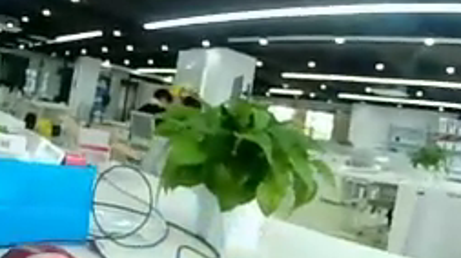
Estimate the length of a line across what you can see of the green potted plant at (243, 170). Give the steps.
Actual size ≈ 24.8 cm
Endpoints: (191, 107), (275, 210)
Size in the image = √((275 - 191)² + (210 - 107)²) = 133 px
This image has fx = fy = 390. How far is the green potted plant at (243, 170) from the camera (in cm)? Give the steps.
Depth = focal length · actual size / size in the image = 390 · 24.8 / 133 = 72.7 cm
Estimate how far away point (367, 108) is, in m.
4.990
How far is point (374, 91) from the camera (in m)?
4.832
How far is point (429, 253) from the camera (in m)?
0.880
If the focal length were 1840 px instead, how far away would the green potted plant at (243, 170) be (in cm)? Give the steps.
Depth = focal length · actual size / size in the image = 1840 · 24.8 / 133 = 343.1 cm
